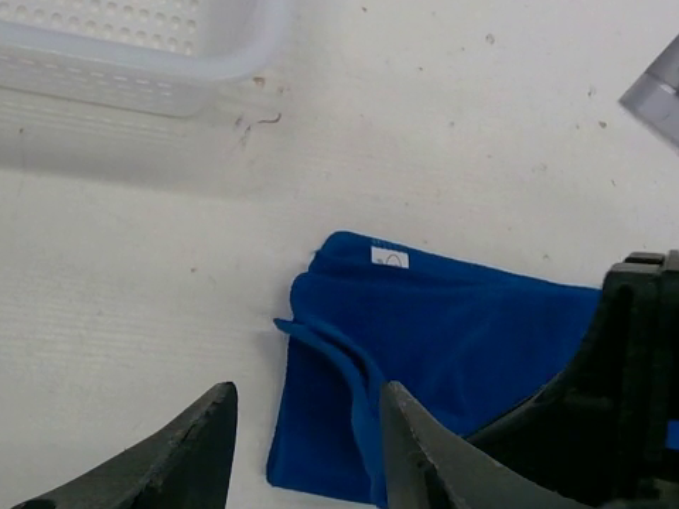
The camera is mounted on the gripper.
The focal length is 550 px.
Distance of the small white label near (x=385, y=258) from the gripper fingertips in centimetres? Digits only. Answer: 20.6
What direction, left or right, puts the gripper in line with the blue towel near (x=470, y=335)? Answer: right
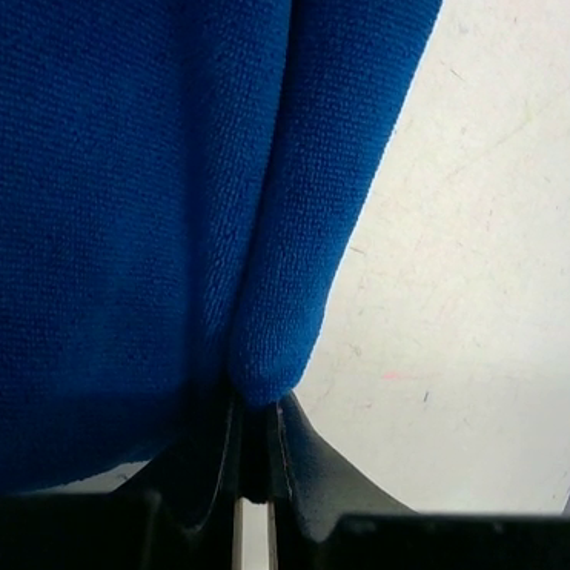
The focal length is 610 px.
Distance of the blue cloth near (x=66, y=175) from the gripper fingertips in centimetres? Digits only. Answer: 6.9
